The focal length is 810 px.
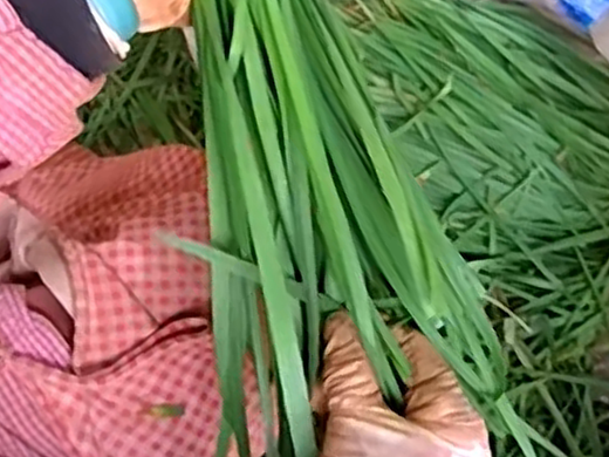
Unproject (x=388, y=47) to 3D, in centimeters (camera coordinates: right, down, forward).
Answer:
(8.5, -18.4, 81.9)

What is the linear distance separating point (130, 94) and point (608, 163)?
0.50m

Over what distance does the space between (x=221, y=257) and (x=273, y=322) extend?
0.122ft

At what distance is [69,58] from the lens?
1.040 ft

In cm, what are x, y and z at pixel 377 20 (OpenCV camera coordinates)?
(7.6, -21.7, 84.3)

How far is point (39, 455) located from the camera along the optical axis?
0.44 metres

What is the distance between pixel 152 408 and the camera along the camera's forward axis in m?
0.45

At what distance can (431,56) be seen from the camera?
2.712ft

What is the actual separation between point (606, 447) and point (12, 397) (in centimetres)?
55.6

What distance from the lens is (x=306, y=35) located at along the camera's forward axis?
34.2 centimetres

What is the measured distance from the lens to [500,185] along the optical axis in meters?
0.79

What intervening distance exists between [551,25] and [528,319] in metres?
0.33

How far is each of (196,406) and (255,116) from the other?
0.19 metres

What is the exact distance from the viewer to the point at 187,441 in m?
0.46

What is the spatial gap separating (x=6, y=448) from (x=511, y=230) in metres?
0.51

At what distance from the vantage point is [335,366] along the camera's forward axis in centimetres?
33.7

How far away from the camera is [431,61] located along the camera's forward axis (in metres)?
0.82

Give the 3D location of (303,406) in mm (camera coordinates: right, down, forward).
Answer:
(0, 74, 343)
